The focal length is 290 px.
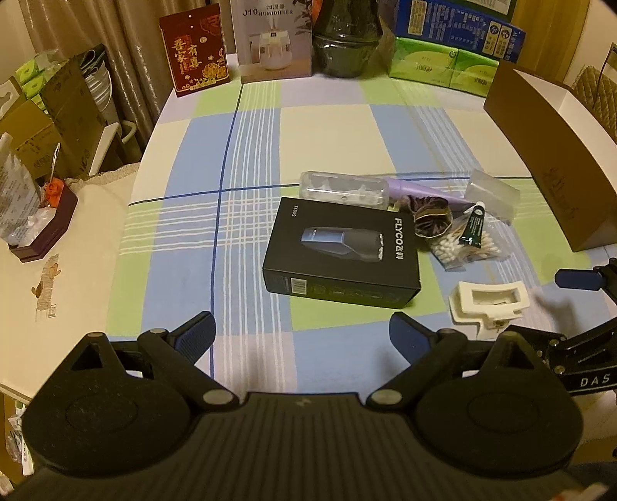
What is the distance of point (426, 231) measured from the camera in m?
0.265

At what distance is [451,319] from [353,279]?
0.114m

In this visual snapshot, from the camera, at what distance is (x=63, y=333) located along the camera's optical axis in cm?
49.2

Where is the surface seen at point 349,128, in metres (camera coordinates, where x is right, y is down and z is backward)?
(0.068, -0.174, -0.396)

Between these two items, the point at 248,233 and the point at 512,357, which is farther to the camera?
the point at 248,233

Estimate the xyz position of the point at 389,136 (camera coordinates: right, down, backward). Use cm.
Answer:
(12.7, -16.0, -38.7)

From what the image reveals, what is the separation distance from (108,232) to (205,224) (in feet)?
1.735

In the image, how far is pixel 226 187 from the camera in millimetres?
336

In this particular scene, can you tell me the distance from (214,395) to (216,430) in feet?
0.044

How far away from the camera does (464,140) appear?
1.282 ft

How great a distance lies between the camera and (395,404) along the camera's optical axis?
0.058 metres

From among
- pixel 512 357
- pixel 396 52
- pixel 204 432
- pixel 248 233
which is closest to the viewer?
pixel 204 432

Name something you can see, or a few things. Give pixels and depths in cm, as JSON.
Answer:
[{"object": "green tube", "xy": [473, 230], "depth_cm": 26.4}, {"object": "table", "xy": [251, 162], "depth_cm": 35.8}]

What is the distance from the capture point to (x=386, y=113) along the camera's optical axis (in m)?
0.419

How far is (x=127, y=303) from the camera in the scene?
255mm

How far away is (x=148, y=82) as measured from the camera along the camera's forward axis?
3.932ft

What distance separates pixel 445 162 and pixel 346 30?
281mm

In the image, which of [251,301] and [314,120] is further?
[314,120]
